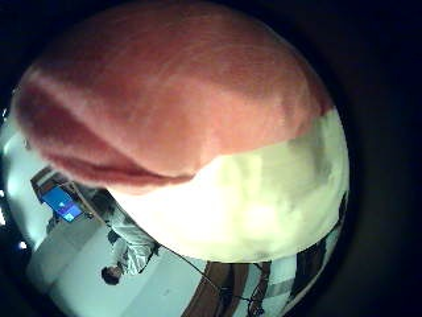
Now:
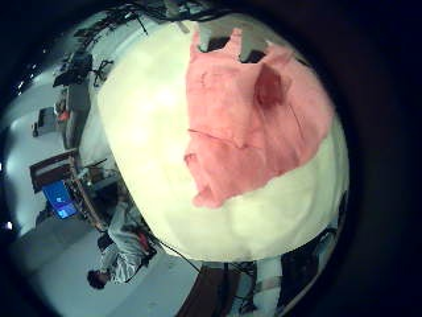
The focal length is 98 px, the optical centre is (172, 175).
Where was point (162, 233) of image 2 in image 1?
[154, 232]
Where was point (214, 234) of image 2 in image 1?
[217, 239]
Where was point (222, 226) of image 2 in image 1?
[228, 232]
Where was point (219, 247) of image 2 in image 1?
[225, 251]
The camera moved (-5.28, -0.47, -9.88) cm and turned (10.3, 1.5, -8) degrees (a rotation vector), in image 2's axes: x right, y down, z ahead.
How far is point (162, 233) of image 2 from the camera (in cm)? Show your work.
Same point in image 1: (154, 232)
Lens distortion: too large to triangulate
Depth by eye: about 33.4 cm
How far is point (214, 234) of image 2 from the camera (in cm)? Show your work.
Same point in image 1: (217, 239)
Lens distortion: too large to triangulate
Depth by eye: about 22.7 cm
